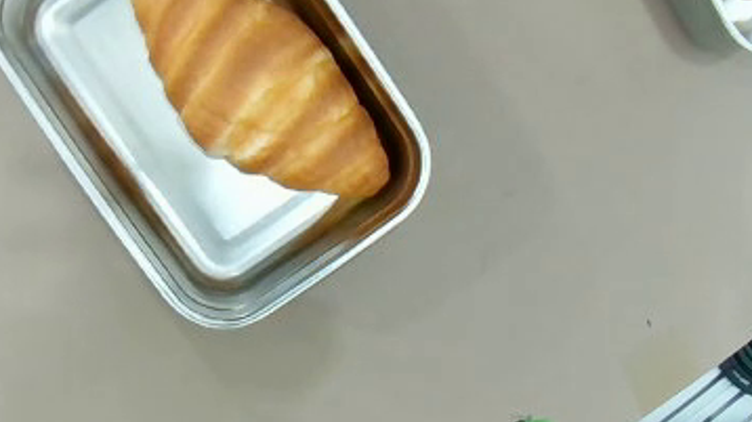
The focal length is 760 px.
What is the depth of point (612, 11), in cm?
36.0
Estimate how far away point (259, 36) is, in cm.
30.9
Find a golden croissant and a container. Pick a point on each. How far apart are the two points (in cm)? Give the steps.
Golden croissant: at (253, 80), depth ≈ 31.0 cm
Container: at (227, 244), depth ≈ 36.5 cm
Difference in the image plane ≈ 7.0 cm
Depth difference = 36.5 - 31.0 = 5.5 cm
Distance = √(difference in the image plane² + depth difference²) = √(7.0² + 5.5²) = 8.9 cm
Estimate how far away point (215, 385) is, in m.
0.376
